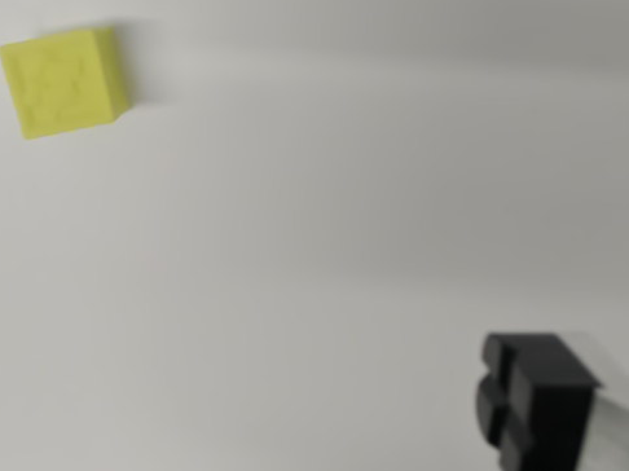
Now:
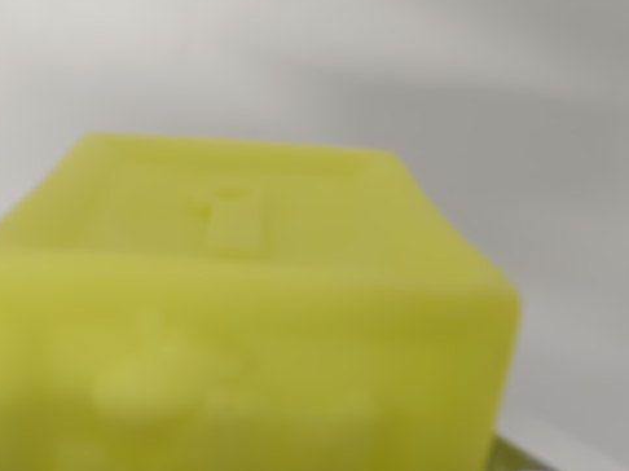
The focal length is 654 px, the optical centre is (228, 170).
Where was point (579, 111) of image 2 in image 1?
[238, 7]
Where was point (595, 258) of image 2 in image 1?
[279, 79]
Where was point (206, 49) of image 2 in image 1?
[52, 25]
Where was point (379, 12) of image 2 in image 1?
out of view
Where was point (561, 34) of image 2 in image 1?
out of view
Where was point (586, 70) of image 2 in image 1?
out of view
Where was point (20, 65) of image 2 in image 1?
out of view
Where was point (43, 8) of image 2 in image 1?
out of view
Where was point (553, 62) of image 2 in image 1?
out of view
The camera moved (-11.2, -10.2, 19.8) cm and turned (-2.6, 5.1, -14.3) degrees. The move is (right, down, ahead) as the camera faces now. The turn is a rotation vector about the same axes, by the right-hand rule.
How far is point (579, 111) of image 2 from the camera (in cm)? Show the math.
Same point in image 1: (238, 7)
Lens distortion: small
With the camera's turn undone = (238, 7) rotated by (2.6, -5.1, 14.3) degrees = (224, -24)
Shift in x = 224 − 579 = -355 px
Pixels from centre = 224 − 228 = -4 px
Depth = (focal length × move right − pixels from centre × move ahead) ÷ shift = (654 × (-11.2) − (-4) × 19.8) ÷ (-355) = (-7324.8 − (-79.2)) ÷ (-355) = -7245.6 ÷ (-355) = 20.4 cm
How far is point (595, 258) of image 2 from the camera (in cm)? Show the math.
Same point in image 1: (279, 79)
Lens distortion: small
With the camera's turn undone = (279, 79) rotated by (2.6, -5.1, 14.3) degrees = (246, 58)
Shift in x = 246 − 595 = -349 px
Pixels from centre = 246 − 228 = 18 px
Depth = (focal length × move right − pixels from centre × move ahead) ÷ shift = (654 × (-11.2) − 18 × 19.8) ÷ (-349) = (-7324.8 − 356.4) ÷ (-349) = -7681.2 ÷ (-349) = 22.0 cm
